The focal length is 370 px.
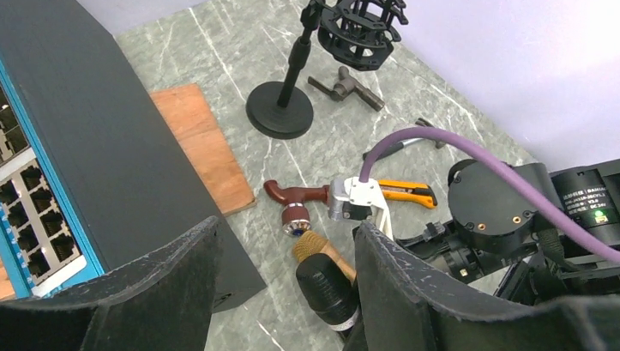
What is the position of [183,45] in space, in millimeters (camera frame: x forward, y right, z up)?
(625, -213, 219)

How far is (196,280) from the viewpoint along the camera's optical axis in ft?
0.37

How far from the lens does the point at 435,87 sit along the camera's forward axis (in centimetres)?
75.1

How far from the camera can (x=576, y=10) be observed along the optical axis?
0.59m

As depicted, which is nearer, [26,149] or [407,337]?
[407,337]

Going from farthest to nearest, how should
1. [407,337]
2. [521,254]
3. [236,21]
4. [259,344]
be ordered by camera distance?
[236,21]
[259,344]
[521,254]
[407,337]

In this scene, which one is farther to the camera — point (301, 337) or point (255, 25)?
point (255, 25)

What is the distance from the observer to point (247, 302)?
45.0 cm

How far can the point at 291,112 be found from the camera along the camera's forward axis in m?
0.60

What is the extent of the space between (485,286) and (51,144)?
571mm

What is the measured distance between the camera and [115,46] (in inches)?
20.82

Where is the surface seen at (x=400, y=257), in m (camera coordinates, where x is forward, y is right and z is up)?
(0.103, 0.025, -0.023)

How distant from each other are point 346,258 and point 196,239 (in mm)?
423

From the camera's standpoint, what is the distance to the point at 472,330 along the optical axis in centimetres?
4.8

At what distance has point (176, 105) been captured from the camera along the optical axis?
0.55 m

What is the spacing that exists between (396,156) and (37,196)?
0.53m

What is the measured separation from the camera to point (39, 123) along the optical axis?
0.19 meters

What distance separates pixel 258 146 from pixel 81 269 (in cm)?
41.2

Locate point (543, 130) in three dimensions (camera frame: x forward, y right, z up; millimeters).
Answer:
(728, 457, 89)

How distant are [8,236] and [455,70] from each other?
31.51 inches

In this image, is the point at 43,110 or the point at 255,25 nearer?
the point at 43,110

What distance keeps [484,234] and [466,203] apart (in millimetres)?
24

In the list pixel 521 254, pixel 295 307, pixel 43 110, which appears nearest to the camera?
pixel 43 110
